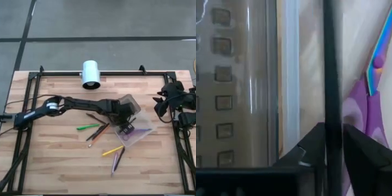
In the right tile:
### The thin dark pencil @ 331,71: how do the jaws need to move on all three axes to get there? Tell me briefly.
About 1 millimetre left, 31 millimetres up and 31 millimetres forward.

